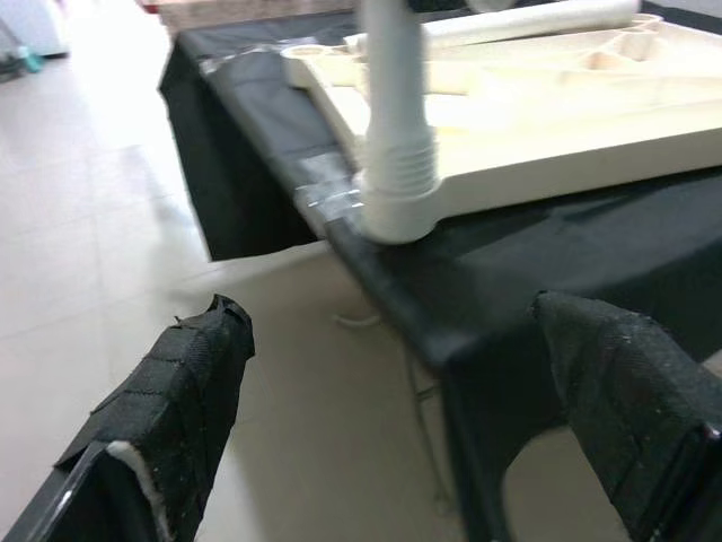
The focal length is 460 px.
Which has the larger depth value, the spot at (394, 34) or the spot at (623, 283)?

spot at (623, 283)

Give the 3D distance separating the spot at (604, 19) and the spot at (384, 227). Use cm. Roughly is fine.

48

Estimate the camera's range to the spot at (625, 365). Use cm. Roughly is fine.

7

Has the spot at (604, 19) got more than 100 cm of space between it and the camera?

No.

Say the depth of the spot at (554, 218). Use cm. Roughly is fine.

33

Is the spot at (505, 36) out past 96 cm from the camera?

No.

